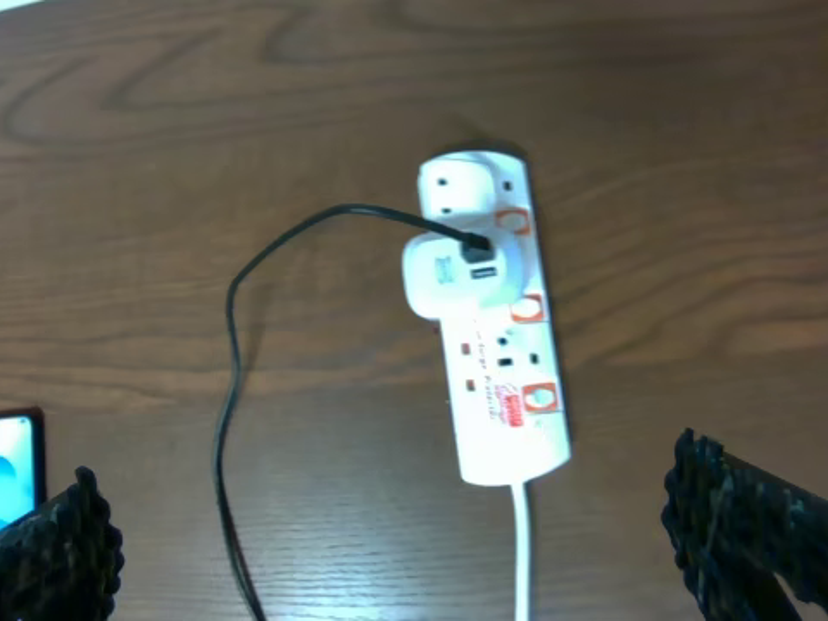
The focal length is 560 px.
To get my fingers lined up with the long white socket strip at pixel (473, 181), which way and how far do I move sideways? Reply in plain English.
About 6 cm right, I think.

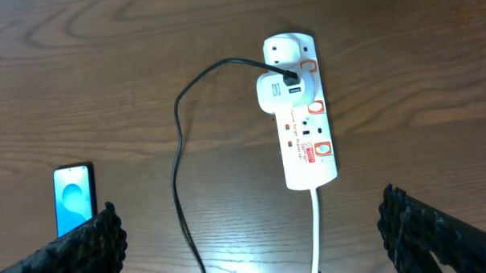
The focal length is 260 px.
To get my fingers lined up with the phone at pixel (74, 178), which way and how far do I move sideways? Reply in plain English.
About 28 cm left, I think.

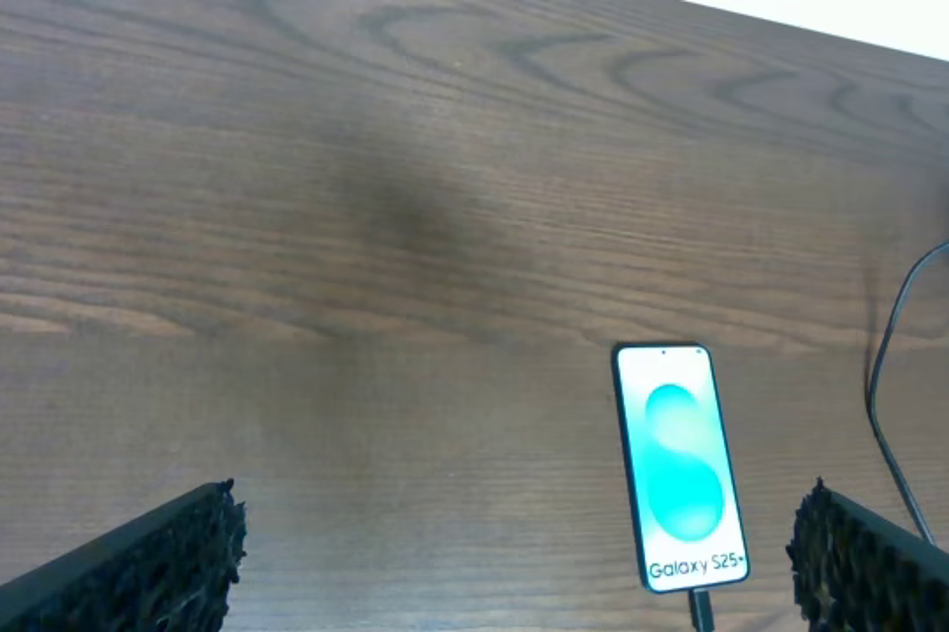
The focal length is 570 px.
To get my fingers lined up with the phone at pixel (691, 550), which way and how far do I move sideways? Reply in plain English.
About 11 cm right, I think.

